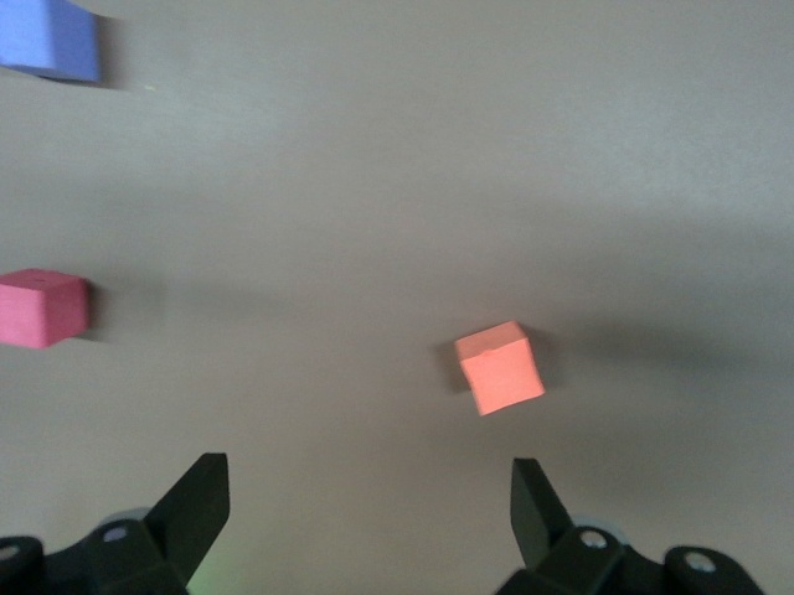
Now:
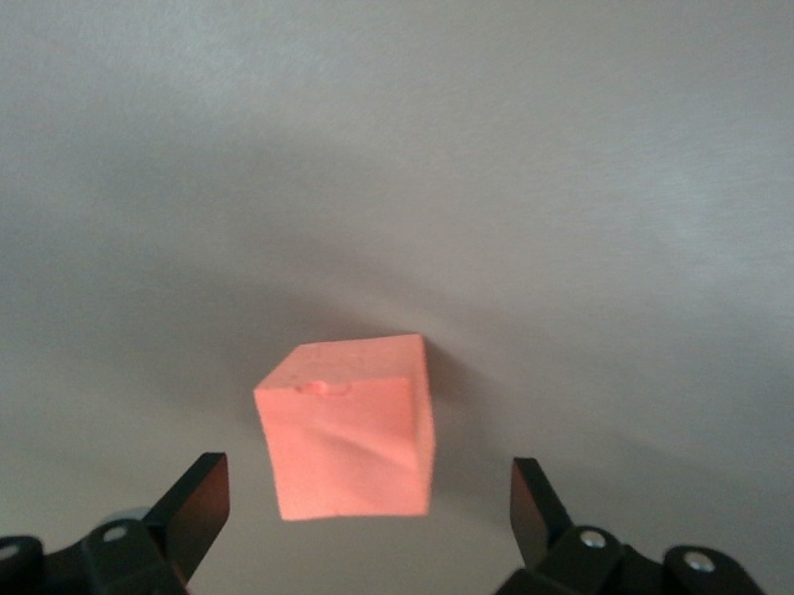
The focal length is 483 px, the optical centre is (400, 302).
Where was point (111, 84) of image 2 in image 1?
[343, 243]
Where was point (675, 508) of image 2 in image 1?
[649, 371]
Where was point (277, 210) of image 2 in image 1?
[434, 281]
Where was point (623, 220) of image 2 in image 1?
[593, 248]
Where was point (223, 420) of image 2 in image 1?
[424, 388]
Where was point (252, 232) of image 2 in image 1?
[424, 294]
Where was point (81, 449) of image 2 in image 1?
[349, 425]
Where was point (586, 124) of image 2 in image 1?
[567, 213]
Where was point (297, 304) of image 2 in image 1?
[451, 322]
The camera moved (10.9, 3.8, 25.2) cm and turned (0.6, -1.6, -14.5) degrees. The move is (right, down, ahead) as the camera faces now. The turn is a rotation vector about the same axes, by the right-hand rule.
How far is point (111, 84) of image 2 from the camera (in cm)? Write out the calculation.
In image 1: (343, 243)
Lens distortion: small
With the camera's turn undone = (343, 243) rotated by (-0.6, 1.6, 14.5) degrees = (372, 238)
Parallax in x = 372 − 111 = 261 px
Pixels from centre = 372 − 400 = -28 px
Depth = (focal length × move right − pixels from centre × move ahead) / parallax = (483 × 10.9 − (-28) × 25.2) / 261 = (5264.7 − (-705.6)) / 261 = 5970.3 / 261 = 22.9 cm
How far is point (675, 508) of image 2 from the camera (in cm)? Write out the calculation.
In image 1: (649, 371)
Lens distortion: small
With the camera's turn undone = (649, 371) rotated by (-0.6, 1.6, 14.5) degrees = (640, 440)
Parallax in y = 440 − 508 = -68 px
Pixels from centre = 440 − 302 = 138 px
Depth = (focal length × move down − pixels from centre × move ahead) / parallax = (483 × 3.8 − 138 × 25.2) / (-68) = (1835.4 − 3477.6) / (-68) = -1642.2 / (-68) = 24.2 cm
